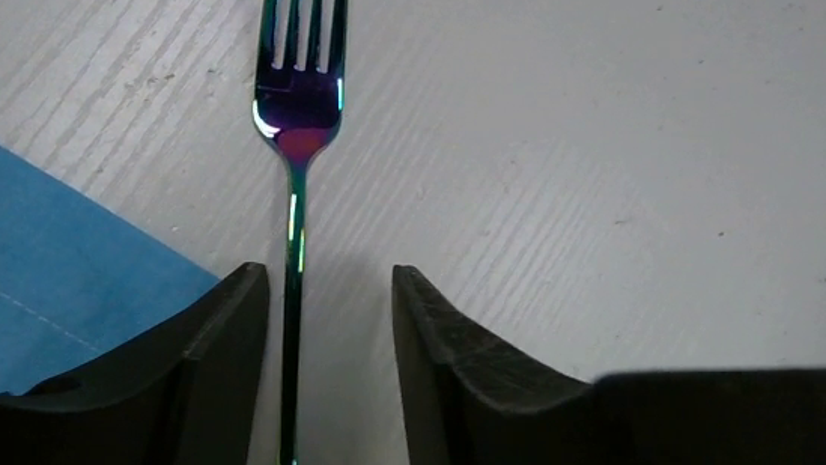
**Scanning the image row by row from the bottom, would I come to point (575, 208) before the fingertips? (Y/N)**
N.

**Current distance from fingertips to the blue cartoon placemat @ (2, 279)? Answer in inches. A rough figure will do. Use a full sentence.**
The straight-line distance between the gripper tips and the blue cartoon placemat @ (2, 279) is 3 in.

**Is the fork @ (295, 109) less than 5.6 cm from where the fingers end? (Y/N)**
Y

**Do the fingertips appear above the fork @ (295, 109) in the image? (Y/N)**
N.

